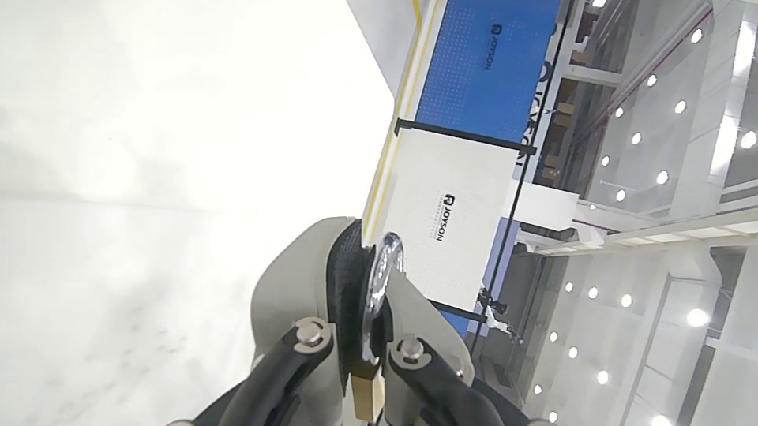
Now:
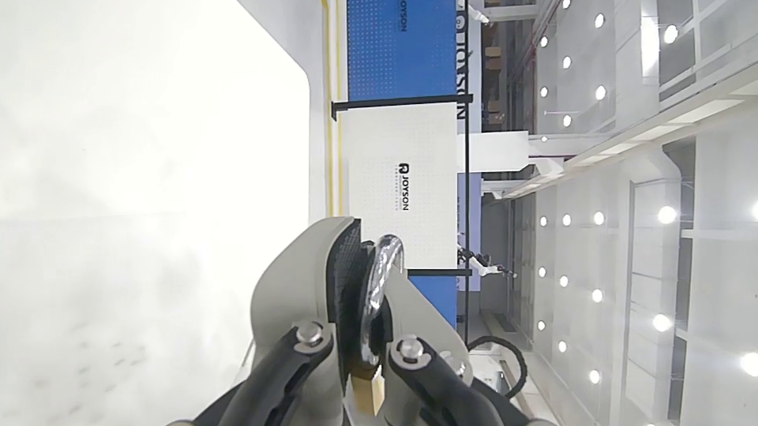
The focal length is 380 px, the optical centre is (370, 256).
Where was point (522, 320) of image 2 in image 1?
[519, 379]
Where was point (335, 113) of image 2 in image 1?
[399, 129]
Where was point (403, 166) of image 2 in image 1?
[449, 198]
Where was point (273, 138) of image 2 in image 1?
[349, 157]
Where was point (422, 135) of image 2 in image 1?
[475, 172]
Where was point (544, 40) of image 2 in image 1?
[619, 111]
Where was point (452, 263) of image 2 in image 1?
[470, 304]
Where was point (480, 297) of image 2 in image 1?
[485, 343]
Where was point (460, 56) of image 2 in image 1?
[535, 106]
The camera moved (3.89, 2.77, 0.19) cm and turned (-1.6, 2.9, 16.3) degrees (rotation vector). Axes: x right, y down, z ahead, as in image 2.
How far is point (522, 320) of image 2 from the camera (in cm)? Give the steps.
In image 1: (519, 379)
Lens distortion: small
With the camera's turn undone = (519, 379) rotated by (1.6, -2.9, -16.3) degrees = (523, 323)
Shift in y = 323 - 320 = 3 px, too small to triangulate
Depth by eye ≈ 651.3 cm
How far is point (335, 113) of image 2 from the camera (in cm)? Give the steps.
In image 1: (399, 129)
Lens distortion: small
With the camera's turn undone = (399, 129) rotated by (1.6, -2.9, -16.3) degrees = (342, 117)
Shift in x = 342 - 335 = 7 px, too small to triangulate
Depth by eye ≈ 318.7 cm
